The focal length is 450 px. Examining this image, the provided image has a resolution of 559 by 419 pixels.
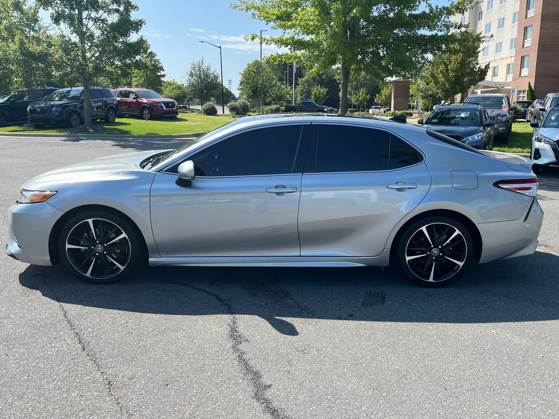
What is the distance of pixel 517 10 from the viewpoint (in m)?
52.0

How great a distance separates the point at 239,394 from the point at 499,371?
69.2 inches

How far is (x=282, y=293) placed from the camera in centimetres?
425

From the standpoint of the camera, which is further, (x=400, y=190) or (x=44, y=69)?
(x=44, y=69)

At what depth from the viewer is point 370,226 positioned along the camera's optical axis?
4.22m

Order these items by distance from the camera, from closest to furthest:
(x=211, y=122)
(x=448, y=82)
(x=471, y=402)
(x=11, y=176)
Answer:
(x=471, y=402)
(x=11, y=176)
(x=211, y=122)
(x=448, y=82)

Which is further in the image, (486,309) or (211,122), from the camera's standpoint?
(211,122)

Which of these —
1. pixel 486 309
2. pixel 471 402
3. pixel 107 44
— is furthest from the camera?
pixel 107 44

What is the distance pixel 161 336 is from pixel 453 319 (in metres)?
2.39

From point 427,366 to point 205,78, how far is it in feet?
167

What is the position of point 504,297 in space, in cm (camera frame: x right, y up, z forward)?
(209, -82, 421)

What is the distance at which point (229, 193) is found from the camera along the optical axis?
4.16 metres

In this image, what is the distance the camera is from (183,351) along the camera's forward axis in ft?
10.8

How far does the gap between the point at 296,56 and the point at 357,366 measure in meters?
16.9

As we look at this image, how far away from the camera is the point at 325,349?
3.32m

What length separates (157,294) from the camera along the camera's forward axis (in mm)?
4215

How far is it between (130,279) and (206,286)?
31.4 inches

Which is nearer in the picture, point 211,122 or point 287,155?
point 287,155

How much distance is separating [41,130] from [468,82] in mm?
30006

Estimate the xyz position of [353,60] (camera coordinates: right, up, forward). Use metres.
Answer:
(2.78, 5.58, 16.89)

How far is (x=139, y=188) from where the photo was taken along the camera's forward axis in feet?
13.9

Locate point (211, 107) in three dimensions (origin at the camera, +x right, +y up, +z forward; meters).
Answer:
(-5.80, 8.70, 38.59)

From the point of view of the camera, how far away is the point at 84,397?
277 cm
